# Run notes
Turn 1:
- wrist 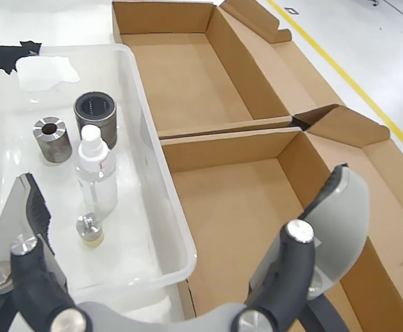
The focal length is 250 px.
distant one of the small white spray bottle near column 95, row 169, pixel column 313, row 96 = pixel column 313, row 96
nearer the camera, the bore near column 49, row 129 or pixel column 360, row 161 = bore near column 49, row 129
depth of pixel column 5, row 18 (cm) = 43.8
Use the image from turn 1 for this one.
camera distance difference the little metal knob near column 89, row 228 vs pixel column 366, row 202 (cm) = 15.1
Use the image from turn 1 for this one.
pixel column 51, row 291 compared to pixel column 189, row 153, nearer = pixel column 51, row 291
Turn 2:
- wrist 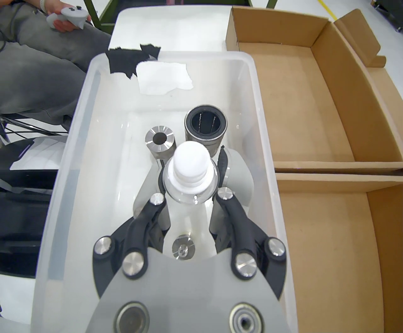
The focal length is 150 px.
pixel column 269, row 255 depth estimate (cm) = 6.5
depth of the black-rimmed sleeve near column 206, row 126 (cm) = 20.1
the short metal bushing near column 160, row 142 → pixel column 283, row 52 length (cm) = 34.7
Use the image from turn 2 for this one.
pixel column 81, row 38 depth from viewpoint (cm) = 44.0
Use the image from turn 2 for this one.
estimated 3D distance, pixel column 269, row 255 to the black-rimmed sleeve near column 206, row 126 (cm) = 16.4
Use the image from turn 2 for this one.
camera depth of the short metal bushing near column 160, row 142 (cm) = 20.3
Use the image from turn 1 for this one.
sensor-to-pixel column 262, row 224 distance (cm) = 34.9
